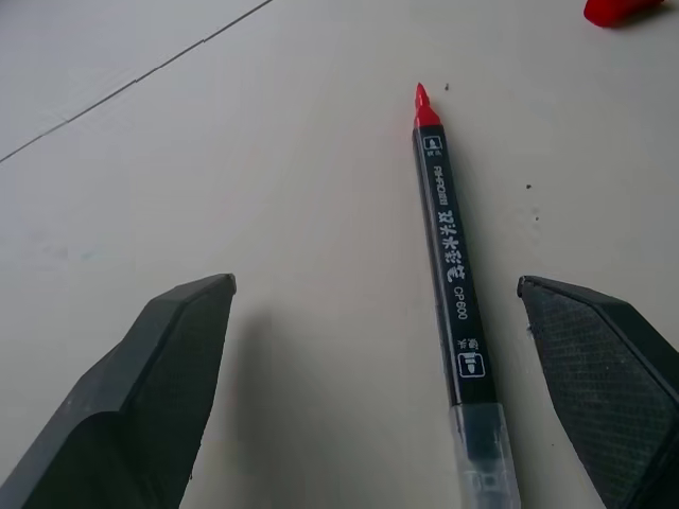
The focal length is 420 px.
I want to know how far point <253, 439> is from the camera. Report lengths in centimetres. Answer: 9.2
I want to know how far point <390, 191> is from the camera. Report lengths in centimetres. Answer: 12.7
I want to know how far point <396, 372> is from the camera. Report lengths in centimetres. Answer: 10.1
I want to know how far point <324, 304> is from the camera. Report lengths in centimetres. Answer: 11.0
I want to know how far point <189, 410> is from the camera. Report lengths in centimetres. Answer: 7.5
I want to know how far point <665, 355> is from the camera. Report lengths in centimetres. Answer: 6.2
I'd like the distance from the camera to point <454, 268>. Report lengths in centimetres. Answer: 10.6
